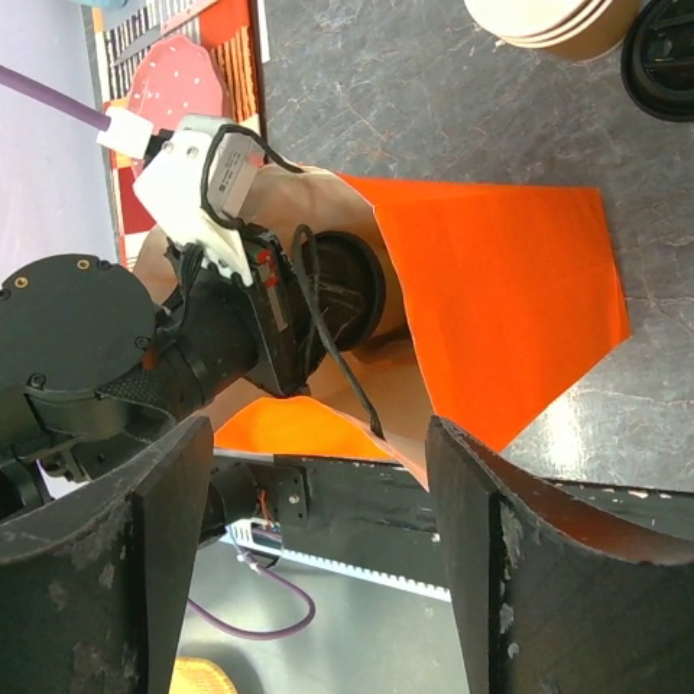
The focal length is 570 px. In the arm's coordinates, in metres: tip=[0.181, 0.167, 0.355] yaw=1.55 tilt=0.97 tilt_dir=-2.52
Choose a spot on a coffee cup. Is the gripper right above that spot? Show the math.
Coffee cup: pixel (583, 32)
Spot straight below the gripper: (635, 322)
Error right in the image ≈ -0.020 m
Error up in the image ≈ 0.177 m
Image right, in the arm's axes = (cos(yaw), sin(yaw)) = (cos(1.55), sin(1.55)) = (0.021, 1.000)
Image up, in the arm's axes = (-sin(yaw), cos(yaw)) = (-1.000, 0.021)
Move = error right * image right + error up * image up = -0.020 * (0.021, 1.000) + 0.177 * (-1.000, 0.021) = (-0.177, -0.016) m
Goal = tip + move = (0.181, 0.167) + (-0.177, -0.016) = (0.004, 0.151) m
Length of the move = sqrt((-0.177)^2 + (-0.016)^2) = 0.178 m
Lined up (within 0.02 m)? 0.178 >= 0.02, so no
